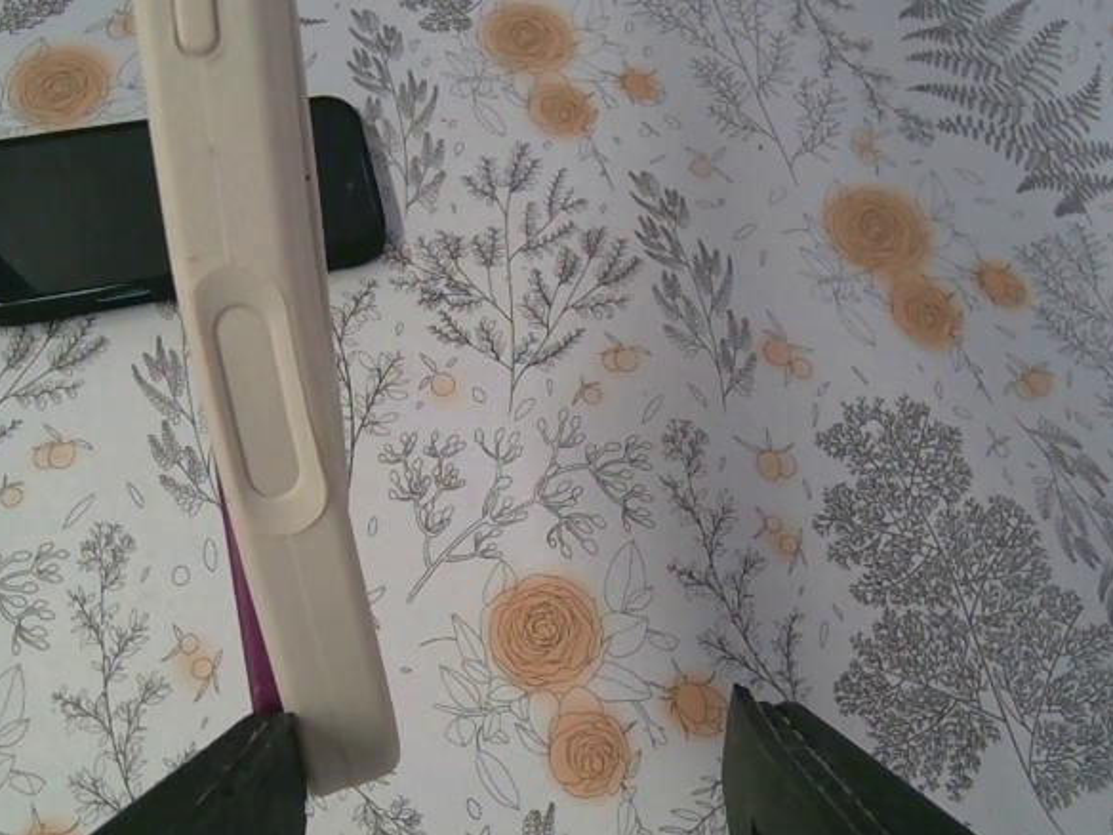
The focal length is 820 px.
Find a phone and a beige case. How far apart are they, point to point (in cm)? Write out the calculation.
Phone: at (60, 256), depth ≈ 29.2 cm
Beige case: at (229, 105), depth ≈ 7.3 cm
Offset across the image ≈ 14.5 cm
Depth offset = 29.2 − 7.3 = 21.9 cm
Total distance = √(offset across the image² + depth offset²) = √(14.5² + 21.9²) = 26.3 cm
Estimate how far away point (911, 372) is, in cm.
32.1
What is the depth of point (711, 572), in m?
0.29
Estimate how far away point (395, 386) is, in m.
0.30
